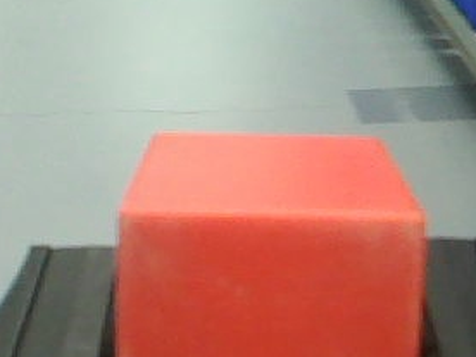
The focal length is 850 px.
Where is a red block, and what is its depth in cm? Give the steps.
Location: (273, 249)
Opposite edges: (116, 309), (419, 316)
Size in pixels = sqrt((419 - 116)^2 + (316 - 309)^2) = 303 px
Actual size ≈ 3.5 cm
Depth = focal length * actual size / size in pixels = 850 * 3.5 / 303 = 9.8 cm
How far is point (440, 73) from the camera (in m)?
2.008
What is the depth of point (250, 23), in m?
2.182
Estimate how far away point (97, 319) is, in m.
0.102
